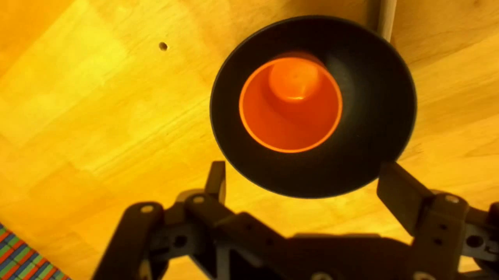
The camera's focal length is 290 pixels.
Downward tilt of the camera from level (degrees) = 56
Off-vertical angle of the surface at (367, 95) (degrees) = 43
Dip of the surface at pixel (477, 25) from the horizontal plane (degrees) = 0
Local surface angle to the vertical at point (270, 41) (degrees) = 26
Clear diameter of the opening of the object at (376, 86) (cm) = 16.3
